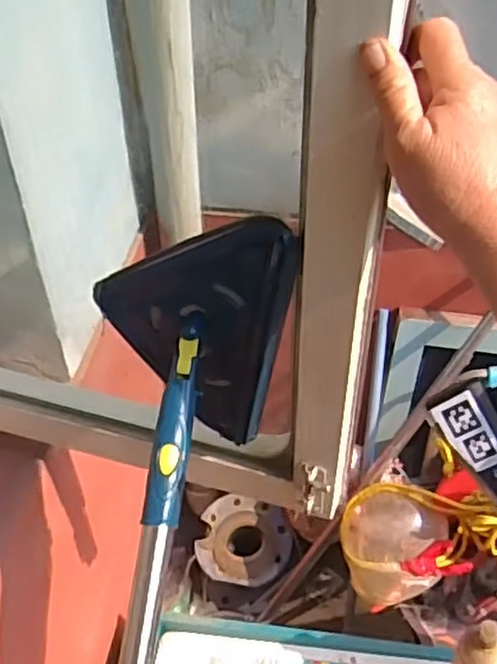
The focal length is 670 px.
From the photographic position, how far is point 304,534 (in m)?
1.50

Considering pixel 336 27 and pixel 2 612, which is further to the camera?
pixel 2 612

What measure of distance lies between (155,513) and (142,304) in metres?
0.17

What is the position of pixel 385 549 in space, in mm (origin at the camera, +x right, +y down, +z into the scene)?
(256, 405, 1248)

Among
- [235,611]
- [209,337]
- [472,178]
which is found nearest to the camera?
[472,178]

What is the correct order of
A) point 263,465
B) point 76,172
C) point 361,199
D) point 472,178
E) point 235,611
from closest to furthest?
point 472,178
point 361,199
point 263,465
point 76,172
point 235,611

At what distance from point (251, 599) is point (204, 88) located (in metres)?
1.16

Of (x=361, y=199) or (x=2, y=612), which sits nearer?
(x=361, y=199)

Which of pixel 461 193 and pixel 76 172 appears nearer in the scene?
pixel 461 193

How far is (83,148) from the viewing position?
2.788 feet

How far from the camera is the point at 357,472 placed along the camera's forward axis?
52.38 inches

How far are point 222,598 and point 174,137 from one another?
3.671 ft

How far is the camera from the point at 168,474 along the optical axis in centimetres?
48.0

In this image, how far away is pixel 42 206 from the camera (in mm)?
738

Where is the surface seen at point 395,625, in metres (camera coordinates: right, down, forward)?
(0.281, 0.560, 1.279)

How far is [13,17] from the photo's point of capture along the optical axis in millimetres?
626

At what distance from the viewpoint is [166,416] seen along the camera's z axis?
1.618ft

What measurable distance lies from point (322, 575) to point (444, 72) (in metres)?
1.56

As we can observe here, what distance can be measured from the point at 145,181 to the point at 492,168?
884 mm

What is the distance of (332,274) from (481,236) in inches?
5.80

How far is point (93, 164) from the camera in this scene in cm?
89.3

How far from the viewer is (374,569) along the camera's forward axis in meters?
1.20

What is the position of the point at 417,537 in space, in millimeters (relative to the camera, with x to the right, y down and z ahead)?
(310, 377, 1224)
